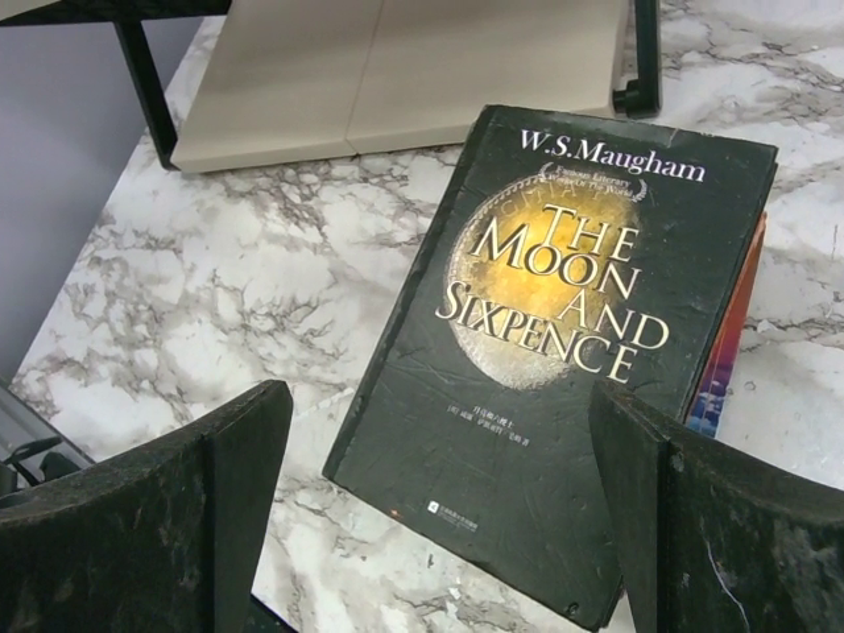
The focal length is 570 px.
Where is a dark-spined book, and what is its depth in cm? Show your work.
Location: (579, 277)
Edge pixels: (469, 560), (659, 126)
Apparent size = sqrt((659 - 469)^2 + (560 - 126)^2) = 474 px
Actual size ≈ 21.6 cm
Distance from the camera = focal length * actual size / apparent size = 570 * 21.6 / 474 = 26.0 cm
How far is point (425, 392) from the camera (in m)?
0.279
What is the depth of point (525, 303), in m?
0.270
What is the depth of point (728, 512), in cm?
7.3
